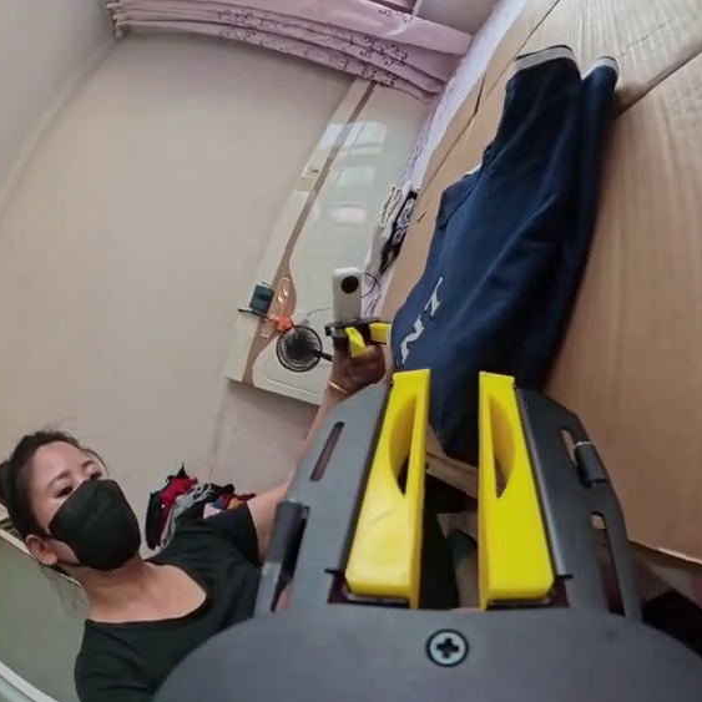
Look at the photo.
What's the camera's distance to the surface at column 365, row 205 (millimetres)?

It's about 5802 millimetres away.

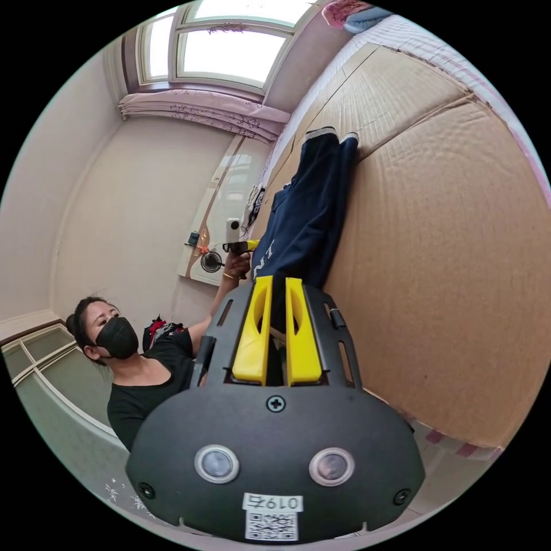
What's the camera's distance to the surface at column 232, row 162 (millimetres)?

It's about 5083 millimetres away.

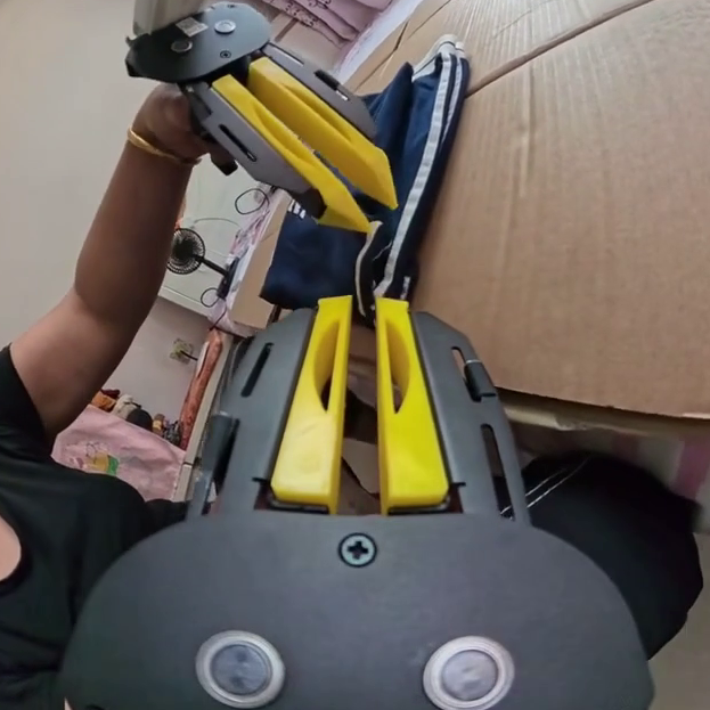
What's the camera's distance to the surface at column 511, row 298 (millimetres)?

It's about 453 millimetres away.

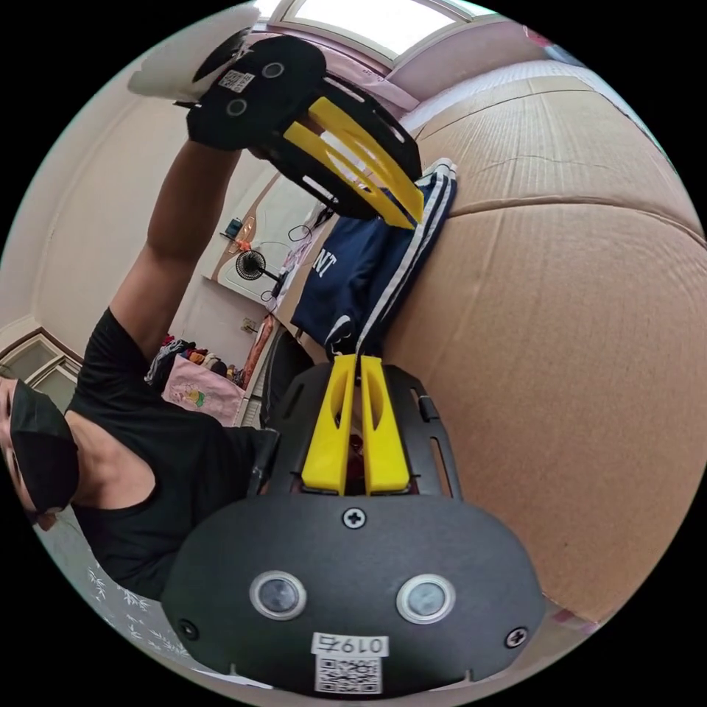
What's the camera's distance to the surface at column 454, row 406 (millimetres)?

It's about 413 millimetres away.

